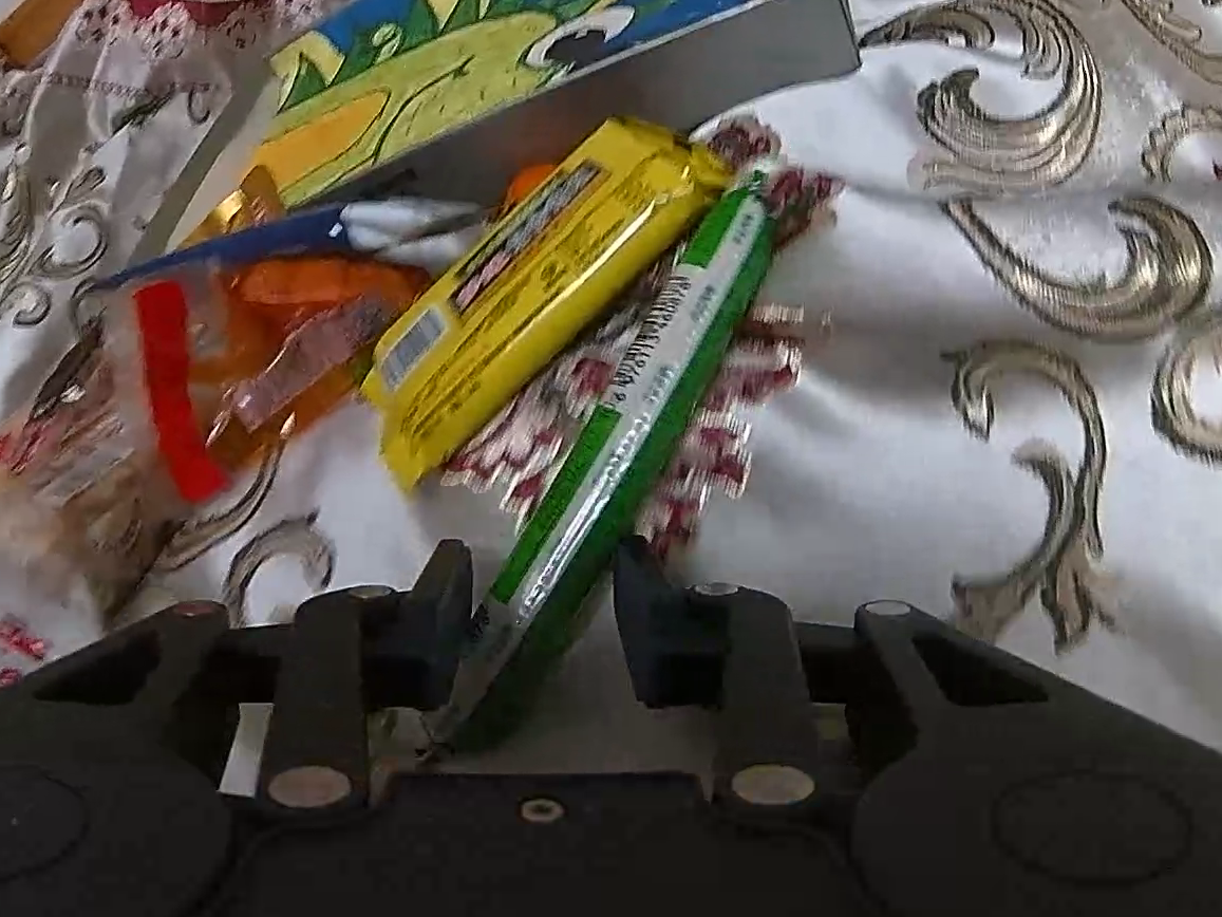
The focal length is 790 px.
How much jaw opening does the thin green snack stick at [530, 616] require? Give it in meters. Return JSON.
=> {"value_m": 0.018}
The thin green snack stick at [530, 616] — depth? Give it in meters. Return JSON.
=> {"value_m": 0.134}
